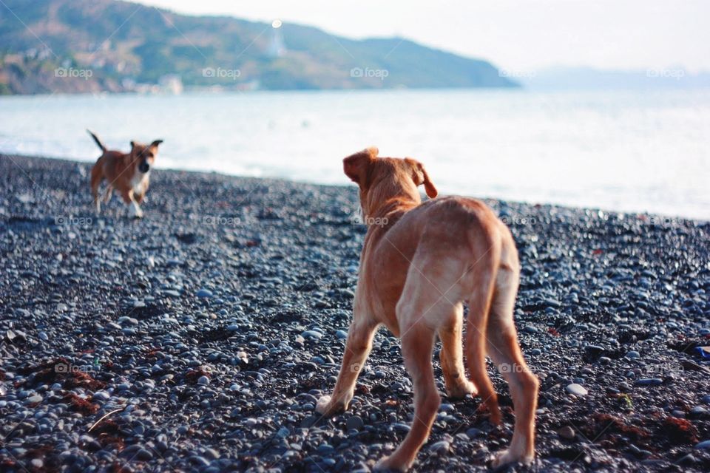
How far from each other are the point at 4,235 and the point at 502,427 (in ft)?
31.9

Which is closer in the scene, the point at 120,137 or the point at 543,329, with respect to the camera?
the point at 543,329

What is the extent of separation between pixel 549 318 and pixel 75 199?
1267 cm

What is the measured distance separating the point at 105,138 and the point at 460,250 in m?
43.5

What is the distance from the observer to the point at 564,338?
6.48 metres

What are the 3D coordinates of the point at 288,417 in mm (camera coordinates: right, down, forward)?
(-529, 1446, 4703)

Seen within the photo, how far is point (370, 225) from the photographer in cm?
499

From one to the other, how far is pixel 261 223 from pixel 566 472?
9.74m

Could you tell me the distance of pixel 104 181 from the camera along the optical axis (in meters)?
18.5

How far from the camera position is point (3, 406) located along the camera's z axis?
4770mm

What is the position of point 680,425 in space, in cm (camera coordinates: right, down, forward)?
(250, 145, 451)

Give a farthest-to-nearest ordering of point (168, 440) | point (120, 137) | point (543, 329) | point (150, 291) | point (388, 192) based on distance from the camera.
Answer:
point (120, 137) → point (150, 291) → point (543, 329) → point (388, 192) → point (168, 440)

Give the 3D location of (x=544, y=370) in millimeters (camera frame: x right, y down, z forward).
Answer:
(1820, 1288, 5645)

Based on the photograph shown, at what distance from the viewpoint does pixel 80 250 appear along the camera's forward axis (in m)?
9.87

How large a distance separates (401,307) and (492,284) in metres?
0.65

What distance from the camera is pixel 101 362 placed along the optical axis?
5715 mm

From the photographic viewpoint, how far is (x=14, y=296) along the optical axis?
24.6ft

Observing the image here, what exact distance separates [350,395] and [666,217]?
1166 cm

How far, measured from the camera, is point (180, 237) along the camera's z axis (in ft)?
36.8

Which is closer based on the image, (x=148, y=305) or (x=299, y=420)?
(x=299, y=420)

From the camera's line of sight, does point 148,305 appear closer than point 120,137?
Yes

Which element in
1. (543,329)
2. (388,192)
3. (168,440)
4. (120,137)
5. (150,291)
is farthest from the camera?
(120,137)

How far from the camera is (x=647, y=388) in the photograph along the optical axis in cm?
522
